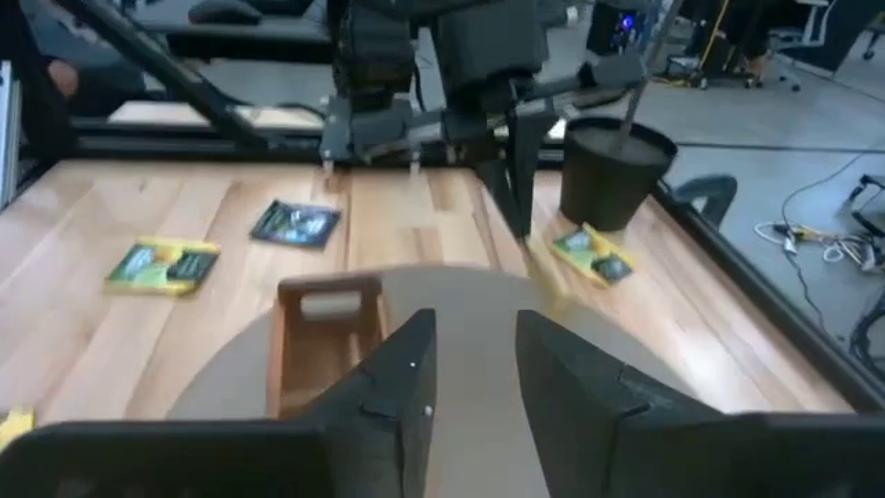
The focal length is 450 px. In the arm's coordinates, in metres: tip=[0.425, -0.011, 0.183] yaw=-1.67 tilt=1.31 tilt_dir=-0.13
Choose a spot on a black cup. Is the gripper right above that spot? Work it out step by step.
Black cup: at (617, 165)
Where the gripper would land: below the picture
Gap right in the picture ≈ 0.174 m
Gap up in the picture ≈ 0.331 m
Picture right, in the arm's axes = (cos(yaw), sin(yaw)) = (cos(-1.67), sin(-1.67)) = (-0.099, -0.995)
Picture up, in the arm's axes = (-sin(yaw), cos(yaw)) = (0.995, -0.099)
Move = gap right × picture right + gap up × picture up = 0.174 × (-0.099, -0.995) + 0.331 × (0.995, -0.099) = (0.312, -0.206) m
New position = tip + move = (0.425, -0.011) + (0.312, -0.206) = (0.737, -0.217) m
Length of the move = √(0.312² + (-0.206)²) = 0.374 m
Lined up (within 0.02 m)? 0.374 ≥ 0.02, so no
